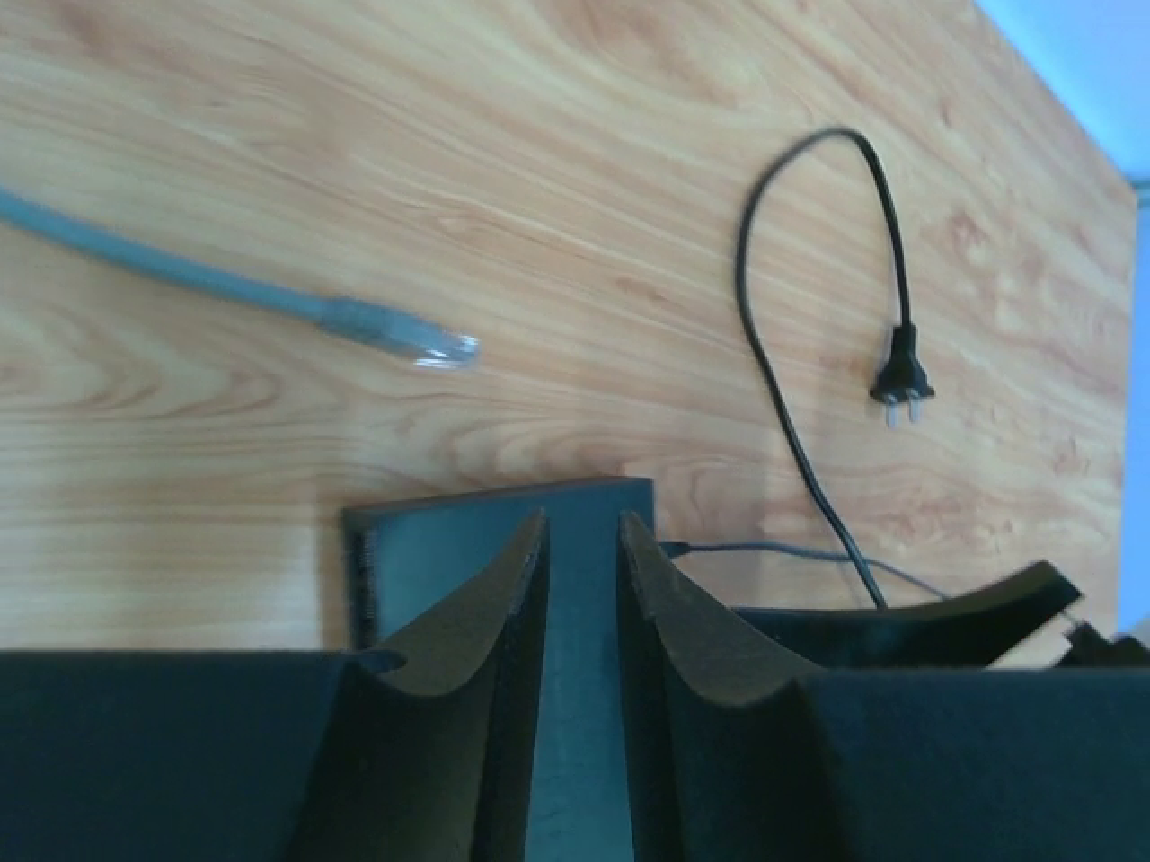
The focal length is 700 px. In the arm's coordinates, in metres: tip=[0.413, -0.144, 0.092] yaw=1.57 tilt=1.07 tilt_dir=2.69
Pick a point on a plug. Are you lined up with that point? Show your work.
Plug: pixel (901, 385)
Where the gripper would land if lowered vertically: (452, 517)
Offset right in the image ~ 0.258 m
Offset up in the image ~ 0.058 m
Image right, in the arm's axes = (cos(yaw), sin(yaw)) = (cos(1.57), sin(1.57)) = (0.001, 1.000)
Image up, in the arm's axes = (-sin(yaw), cos(yaw)) = (-1.000, 0.001)
Move = offset right * image right + offset up * image up = 0.258 * (0.001, 1.000) + 0.058 * (-1.000, 0.001) = (-0.058, 0.258) m
New position = tip + move = (0.413, -0.144) + (-0.058, 0.258) = (0.355, 0.114) m
Length of the move = sqrt((-0.058)**2 + 0.258**2) = 0.264 m
Lined up (within 0.02 m)? 0.264 >= 0.02, so no
